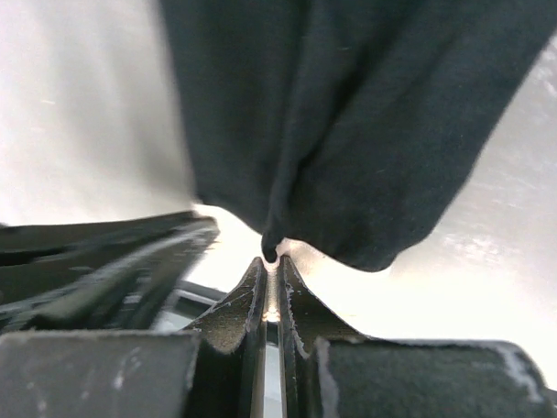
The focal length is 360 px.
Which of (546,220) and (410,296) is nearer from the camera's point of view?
(546,220)

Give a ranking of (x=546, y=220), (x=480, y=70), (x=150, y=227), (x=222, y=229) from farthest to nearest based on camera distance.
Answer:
(x=222, y=229) → (x=150, y=227) → (x=546, y=220) → (x=480, y=70)

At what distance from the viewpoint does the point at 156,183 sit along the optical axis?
18.6 cm

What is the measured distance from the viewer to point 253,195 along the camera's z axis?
15.8 centimetres

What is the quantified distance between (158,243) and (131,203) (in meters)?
0.065

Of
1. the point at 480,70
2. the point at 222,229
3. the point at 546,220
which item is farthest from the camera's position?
the point at 222,229

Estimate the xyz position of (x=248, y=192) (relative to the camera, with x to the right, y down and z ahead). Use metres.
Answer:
(-0.013, -0.007, 0.158)

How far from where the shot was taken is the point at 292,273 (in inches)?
4.71

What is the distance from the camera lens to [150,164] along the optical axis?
7.06 inches

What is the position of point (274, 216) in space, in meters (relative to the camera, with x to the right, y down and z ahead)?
(-0.002, 0.003, 0.149)

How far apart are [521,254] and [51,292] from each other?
0.552 feet

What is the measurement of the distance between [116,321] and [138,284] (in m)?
0.017

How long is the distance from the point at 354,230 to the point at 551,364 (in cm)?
11.7

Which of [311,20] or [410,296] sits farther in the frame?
[410,296]

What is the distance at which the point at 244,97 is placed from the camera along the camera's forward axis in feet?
0.449

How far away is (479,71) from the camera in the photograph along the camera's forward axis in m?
0.104

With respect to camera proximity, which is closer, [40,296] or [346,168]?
[40,296]

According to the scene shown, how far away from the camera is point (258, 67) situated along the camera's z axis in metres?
0.128

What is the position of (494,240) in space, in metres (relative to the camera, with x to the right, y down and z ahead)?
(0.084, 0.012, 0.137)

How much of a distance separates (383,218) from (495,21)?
0.233 ft

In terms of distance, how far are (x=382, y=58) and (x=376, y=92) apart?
10 millimetres

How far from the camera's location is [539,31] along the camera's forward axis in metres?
0.095

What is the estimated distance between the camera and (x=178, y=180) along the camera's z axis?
17.9 cm
